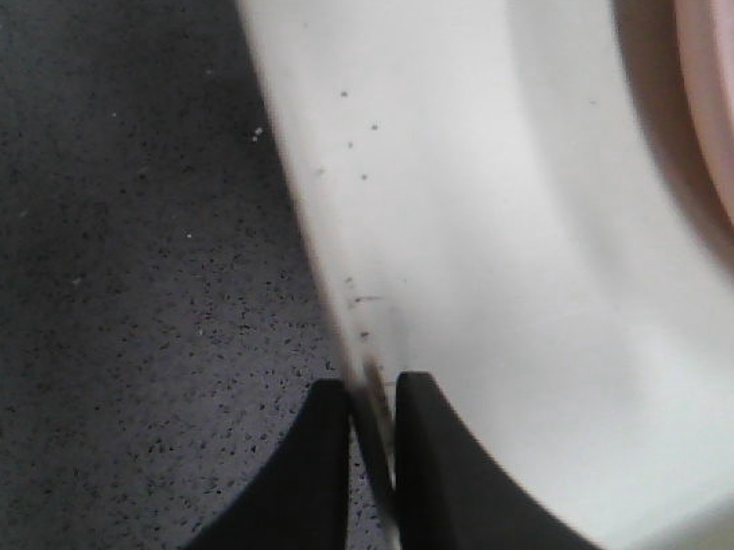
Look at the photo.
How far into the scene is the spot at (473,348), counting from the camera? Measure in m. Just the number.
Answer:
0.143
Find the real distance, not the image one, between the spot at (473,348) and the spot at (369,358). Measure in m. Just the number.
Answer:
0.022
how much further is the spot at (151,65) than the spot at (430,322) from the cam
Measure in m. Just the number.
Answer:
0.174
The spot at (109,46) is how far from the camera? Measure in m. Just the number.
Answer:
0.300
